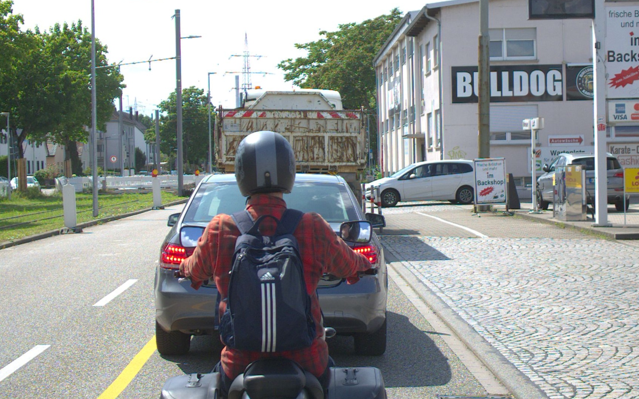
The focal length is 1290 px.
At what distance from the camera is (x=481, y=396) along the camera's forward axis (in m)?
8.86

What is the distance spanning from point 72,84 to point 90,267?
55900mm

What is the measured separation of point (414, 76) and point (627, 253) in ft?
158

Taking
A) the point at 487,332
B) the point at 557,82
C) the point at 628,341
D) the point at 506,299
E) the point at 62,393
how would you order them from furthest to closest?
1. the point at 557,82
2. the point at 506,299
3. the point at 487,332
4. the point at 628,341
5. the point at 62,393

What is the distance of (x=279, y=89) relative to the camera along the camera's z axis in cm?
2816

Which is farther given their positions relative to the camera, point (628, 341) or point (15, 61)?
point (15, 61)

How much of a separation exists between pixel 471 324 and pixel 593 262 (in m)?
6.32

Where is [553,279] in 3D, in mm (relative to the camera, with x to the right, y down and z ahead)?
(2961, 1008, 16406)

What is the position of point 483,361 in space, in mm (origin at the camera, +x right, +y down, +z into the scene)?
(1312, 1293, 10369)

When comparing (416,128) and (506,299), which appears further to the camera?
(416,128)

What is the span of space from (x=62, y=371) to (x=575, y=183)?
26.1 m

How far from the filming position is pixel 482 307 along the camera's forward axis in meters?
13.7

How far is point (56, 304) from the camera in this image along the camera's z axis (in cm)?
1442

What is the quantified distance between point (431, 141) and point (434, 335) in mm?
48010

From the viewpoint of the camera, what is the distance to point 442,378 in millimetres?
9517

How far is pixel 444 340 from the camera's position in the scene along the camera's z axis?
1162 cm

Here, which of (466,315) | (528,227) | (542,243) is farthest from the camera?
(528,227)

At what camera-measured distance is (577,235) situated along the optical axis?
24.4 metres

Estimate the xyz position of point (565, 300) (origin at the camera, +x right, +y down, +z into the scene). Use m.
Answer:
(2.64, 1.08, 13.87)

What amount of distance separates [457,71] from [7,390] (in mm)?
41743

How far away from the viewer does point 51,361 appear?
33.2 feet

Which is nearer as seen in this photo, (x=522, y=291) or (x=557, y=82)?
(x=522, y=291)

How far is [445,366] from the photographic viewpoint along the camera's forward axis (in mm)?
10040
